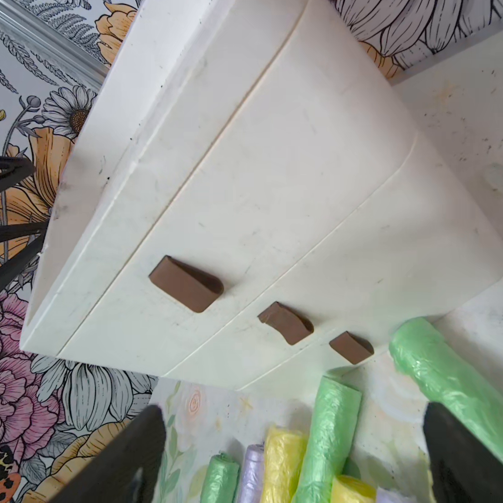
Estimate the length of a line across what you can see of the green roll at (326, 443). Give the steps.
True size ≈ 3.6 cm
Edge pixels: (309, 439), (351, 449)
Size in pixels = sqrt((351 - 309)^2 + (449 - 439)^2) = 43 px
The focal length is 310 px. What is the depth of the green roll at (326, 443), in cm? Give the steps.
Distance = focal length * true size / size in pixels = 310 * 3.6 / 43 = 26.0 cm
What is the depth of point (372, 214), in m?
0.163
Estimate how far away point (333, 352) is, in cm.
27.0
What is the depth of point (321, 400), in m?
0.275
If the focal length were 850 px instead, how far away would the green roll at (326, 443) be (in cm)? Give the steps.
Distance = focal length * true size / size in pixels = 850 * 3.6 / 43 = 71.2 cm
